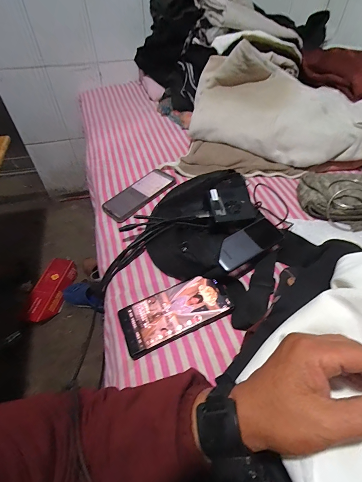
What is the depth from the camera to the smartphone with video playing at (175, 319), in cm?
38.4
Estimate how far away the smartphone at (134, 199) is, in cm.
56.4
